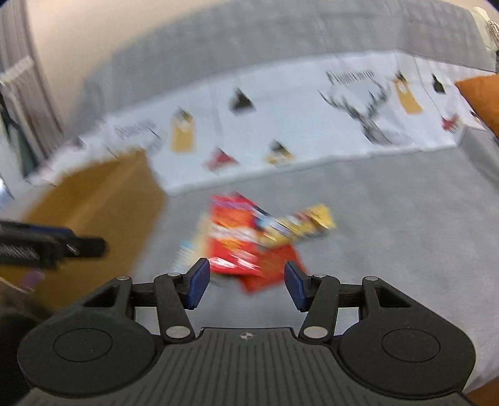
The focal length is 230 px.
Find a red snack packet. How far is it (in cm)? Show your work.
Position in the image: (233, 247)
Endpoints: (208, 236), (256, 235)
Size in the image = √((256 − 208)² + (236 − 235)²) = 48 px
Actual size ≈ 6.2 cm
Distance from the camera = focal length × actual size / size in the image = 230 × 6.2 / 48 = 29.7 cm
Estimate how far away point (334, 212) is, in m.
0.326
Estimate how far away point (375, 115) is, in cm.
46.6
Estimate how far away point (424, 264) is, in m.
0.213
